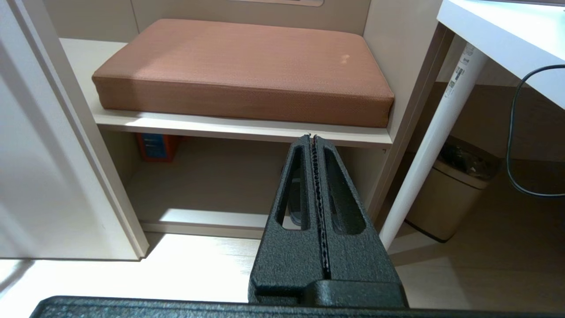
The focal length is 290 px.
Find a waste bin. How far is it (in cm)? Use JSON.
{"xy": [464, 170], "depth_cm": 78.2}
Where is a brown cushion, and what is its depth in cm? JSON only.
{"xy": [197, 67], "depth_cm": 66.5}
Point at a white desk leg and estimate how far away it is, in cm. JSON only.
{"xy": [473, 58], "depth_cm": 43.8}
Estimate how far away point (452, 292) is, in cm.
82.4
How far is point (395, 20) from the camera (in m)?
0.672
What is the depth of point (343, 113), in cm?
66.2
